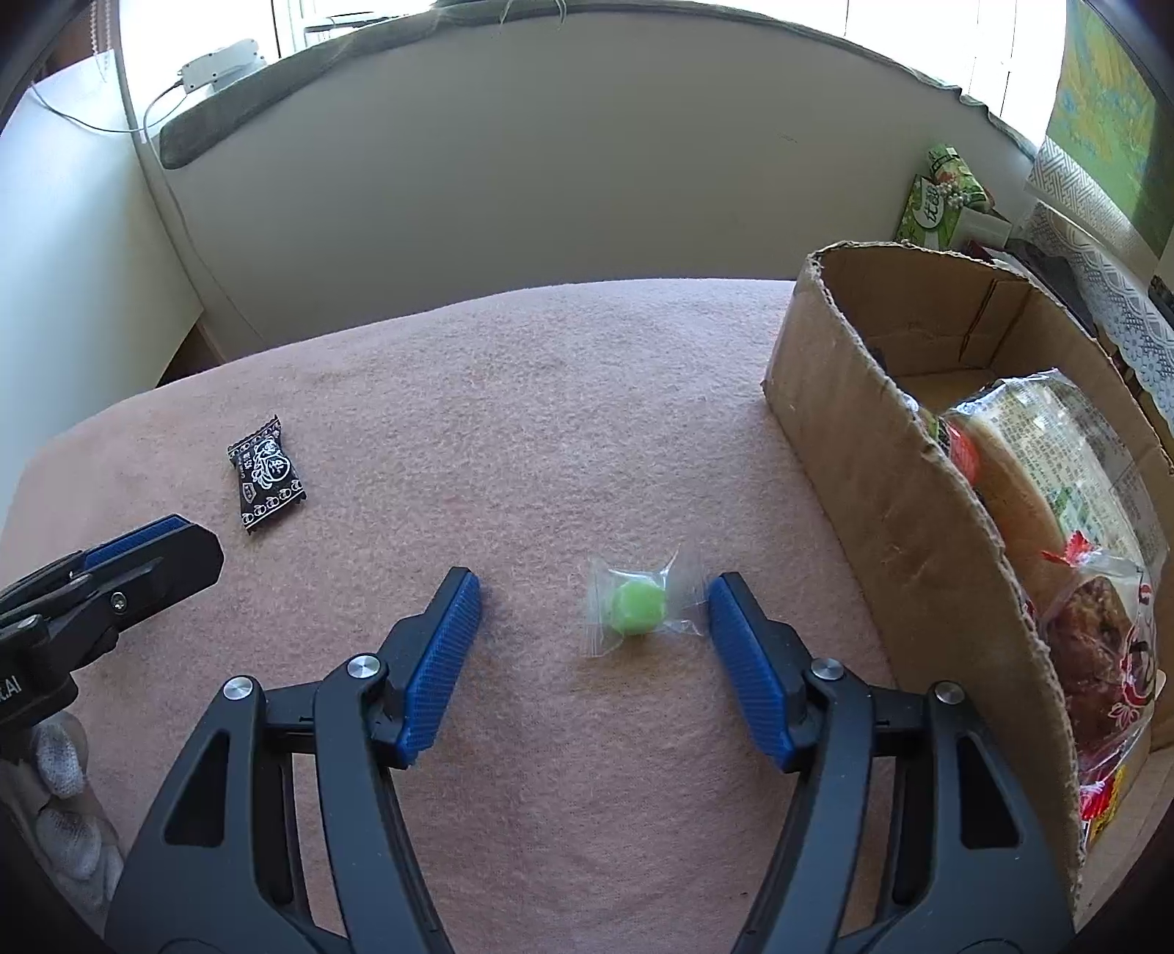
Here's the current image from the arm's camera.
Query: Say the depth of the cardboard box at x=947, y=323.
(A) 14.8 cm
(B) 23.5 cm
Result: (A)
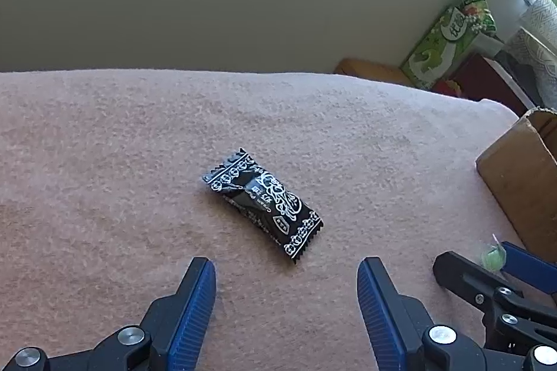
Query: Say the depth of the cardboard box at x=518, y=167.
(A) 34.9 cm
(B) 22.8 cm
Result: (B)
